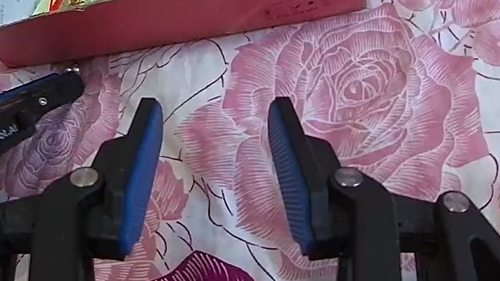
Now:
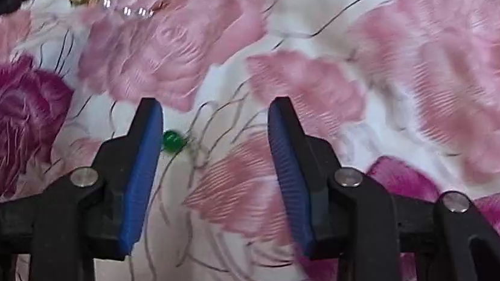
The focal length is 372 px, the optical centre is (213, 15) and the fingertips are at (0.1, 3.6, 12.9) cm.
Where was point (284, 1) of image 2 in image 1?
[132, 103]
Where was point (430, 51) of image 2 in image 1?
[250, 148]
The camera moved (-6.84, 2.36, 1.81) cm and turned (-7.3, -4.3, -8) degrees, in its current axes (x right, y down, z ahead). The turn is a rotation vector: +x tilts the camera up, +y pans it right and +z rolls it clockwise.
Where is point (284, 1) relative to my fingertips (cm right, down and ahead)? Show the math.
Match in image 1: (132, 103)
Lens distortion: small
Corrected for the turn = (132, 103) rotated by (7.3, 4.3, 8) degrees = (154, 44)
Disparity in x = 154 − 284 = -130 px
Pixels from centre = 154 − 213 = -59 px
Depth = (focal length × move right − pixels from centre × move ahead) ÷ disparity = (372 × (-6.84) − (-59) × 1.81) ÷ (-130) = (-2544.48 − (-106.79)) ÷ (-130) = -2437.69 ÷ (-130) = 18.8 cm
Right of the camera = (x − centre x) × depth ÷ focal length = (284 − 213) × 18.8 ÷ 372 = 3.6 cm
Down from the camera = (y − centre y) × depth ÷ focal length = (1 − 15) × 18.8 ÷ 372 = -0.7 cm
Offset = (right, down, depth) − fingertips = (3.6, -0.7, 18.8) − (0.1, 3.6, 12.9) = (3.5, -4.3, 5.9) cm
If I closed now, would that point be between the fingertips? no
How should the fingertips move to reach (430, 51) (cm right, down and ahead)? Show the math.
Match in image 1: (250, 148)
Lens distortion: too large to triangulate
Depth by eye ≈ 13.6 cm
Right of the camera ≈ 9.1 cm
Down from the camera ≈ 1.5 cm
Offset = (right, down, depth) − fingertips = (9.1, 1.5, 13.6) − (0.1, 3.6, 12.9) = (9.0, -2.1, 0.7) cm
If I closed now, would that point be between the fingertips? no
